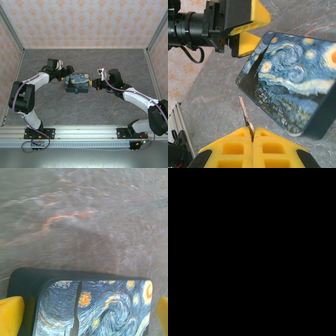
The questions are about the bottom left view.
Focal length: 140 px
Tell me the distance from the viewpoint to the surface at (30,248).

approximately 155 millimeters

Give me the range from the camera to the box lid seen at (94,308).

approximately 115 millimeters

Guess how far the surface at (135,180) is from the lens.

approximately 296 millimeters

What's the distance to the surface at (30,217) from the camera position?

approximately 153 millimeters

